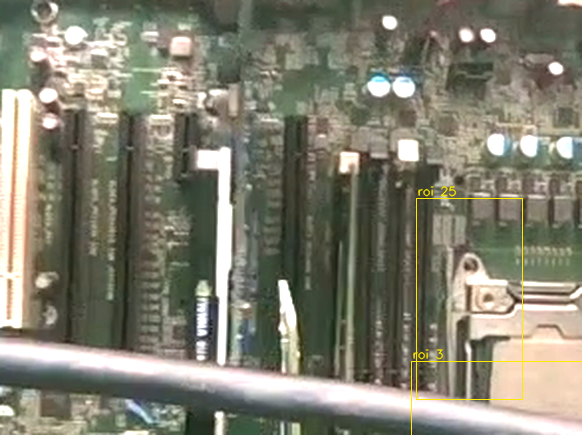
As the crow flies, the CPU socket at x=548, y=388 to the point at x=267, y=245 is 4.6 inches.
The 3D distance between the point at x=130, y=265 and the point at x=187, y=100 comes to 2.6 inches.
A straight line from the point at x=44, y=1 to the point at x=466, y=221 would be 7.1 inches long.
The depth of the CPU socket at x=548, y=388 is 11.4 inches.
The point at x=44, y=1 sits 11.9 inches from the camera.
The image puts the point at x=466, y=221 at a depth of 12.0 inches.
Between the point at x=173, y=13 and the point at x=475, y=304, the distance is 6.2 inches.
